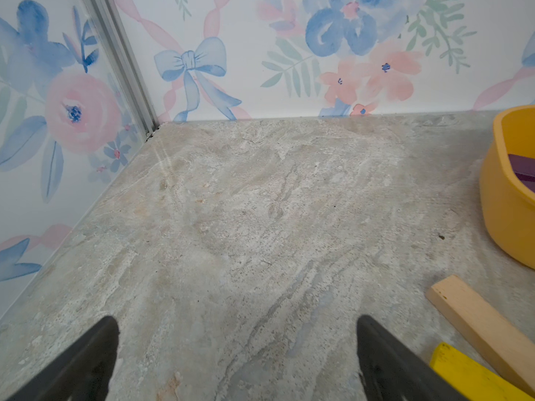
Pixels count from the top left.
(1) How far are you from the purple bar seen at x=530, y=169? Measure from the fingertips.
(a) 515 millimeters (b) 313 millimeters (c) 846 millimeters (d) 191 millimeters
Solution: (b)
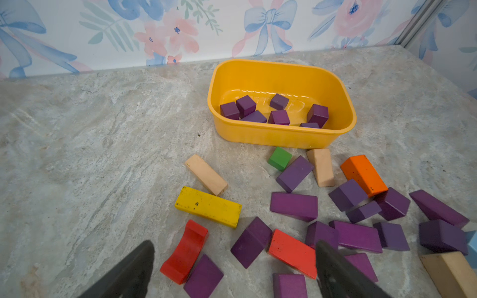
(2) How far are you from the yellow bar seen at x=194, y=202? Measure from the fingertips.
(a) 310 millimeters (b) 642 millimeters (c) 150 millimeters
Solution: (c)
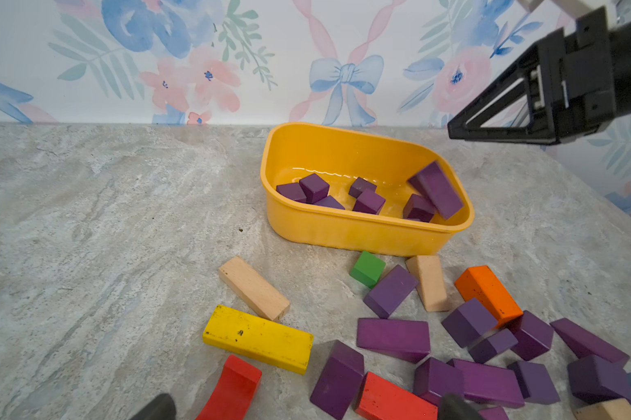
(3) How far are you from the purple brick seen at x=397, y=285? Measure from the fingertips.
(a) 130 millimeters (b) 217 millimeters
Solution: (b)
